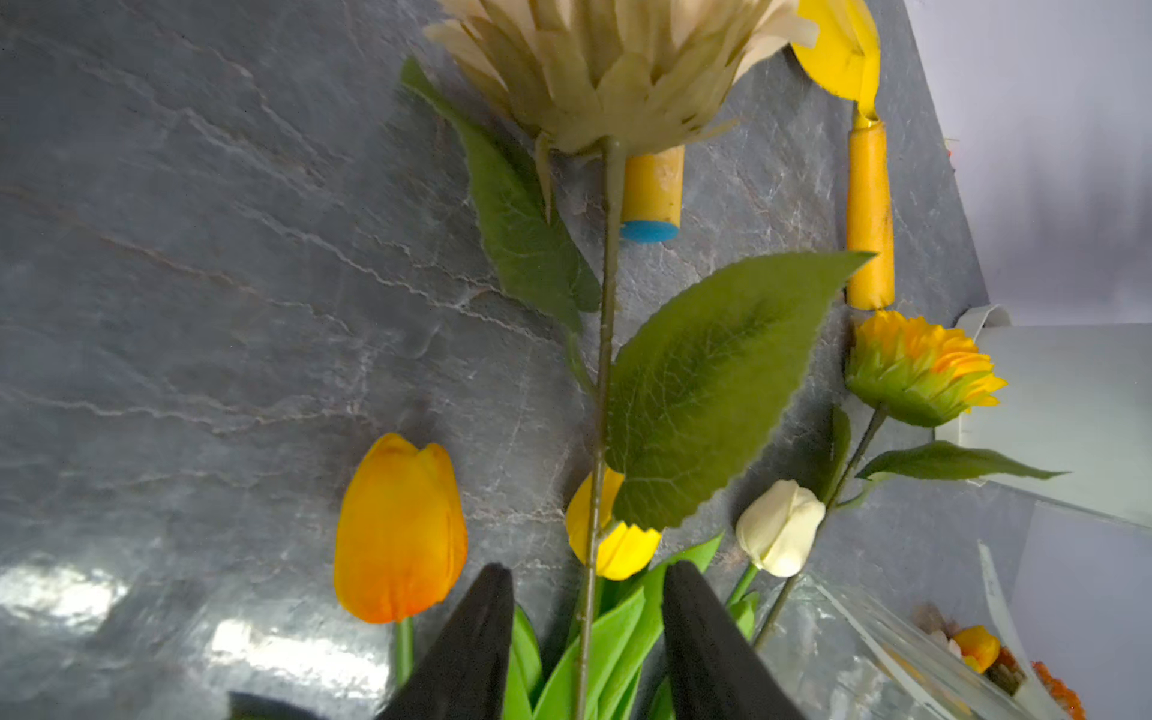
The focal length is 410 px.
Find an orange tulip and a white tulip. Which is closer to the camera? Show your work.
Orange tulip: pixel (399, 530), depth ≈ 10.4 cm
White tulip: pixel (778, 527), depth ≈ 20.1 cm
Depths: 10.4 < 20.1
Closer to the camera: orange tulip
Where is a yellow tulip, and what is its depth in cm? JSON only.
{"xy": [623, 548], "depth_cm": 14.1}
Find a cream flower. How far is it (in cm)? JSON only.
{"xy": [611, 75], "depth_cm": 8.8}
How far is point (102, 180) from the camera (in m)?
0.091
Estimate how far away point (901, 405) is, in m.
0.241
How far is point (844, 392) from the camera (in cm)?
27.8
